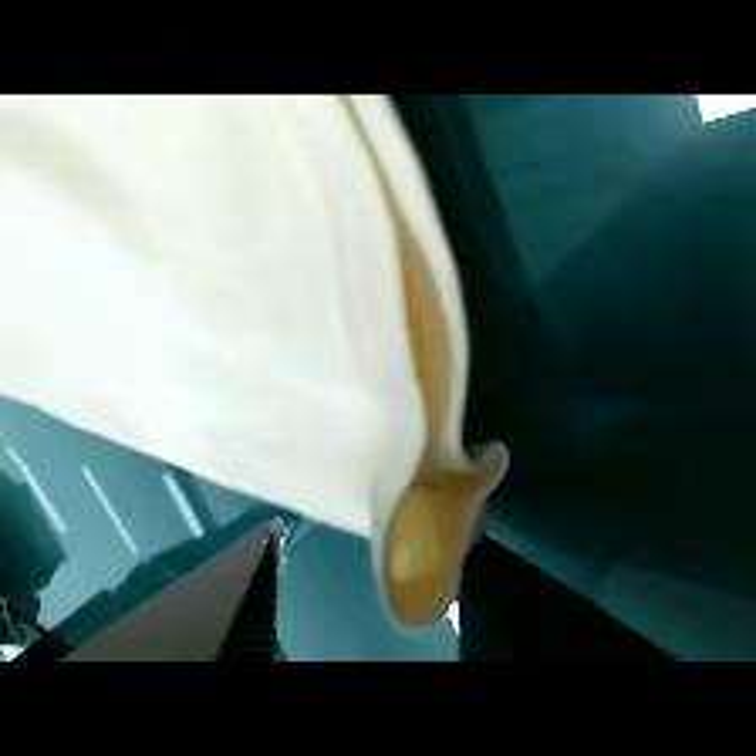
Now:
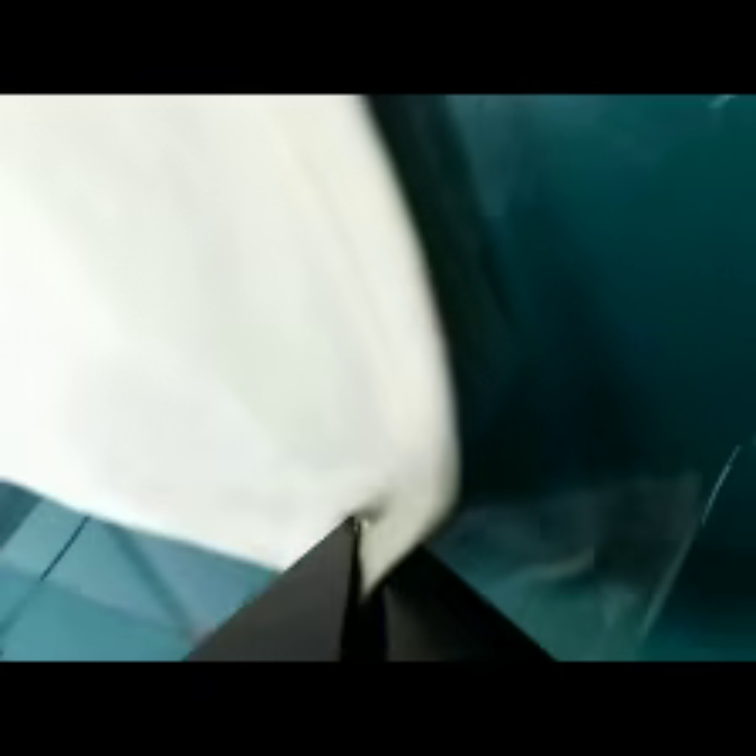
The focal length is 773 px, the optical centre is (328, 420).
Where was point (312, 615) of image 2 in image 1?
on the gripper
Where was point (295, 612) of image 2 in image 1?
on the gripper
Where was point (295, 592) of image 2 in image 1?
on the gripper
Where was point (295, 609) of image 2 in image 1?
on the gripper
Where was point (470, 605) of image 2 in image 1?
on the gripper
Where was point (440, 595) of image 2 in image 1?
on the gripper
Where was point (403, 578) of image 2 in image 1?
on the gripper
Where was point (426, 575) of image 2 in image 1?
on the gripper
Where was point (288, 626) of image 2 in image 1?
on the gripper
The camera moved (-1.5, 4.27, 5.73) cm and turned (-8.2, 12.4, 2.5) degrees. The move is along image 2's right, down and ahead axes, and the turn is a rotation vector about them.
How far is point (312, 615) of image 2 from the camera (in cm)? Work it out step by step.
Match in image 1: it moves with the camera, so can't triangulate
Depth by eye ~ 11.7 cm
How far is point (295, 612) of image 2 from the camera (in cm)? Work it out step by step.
Match in image 1: it moves with the camera, so can't triangulate
Depth by eye ~ 11.8 cm
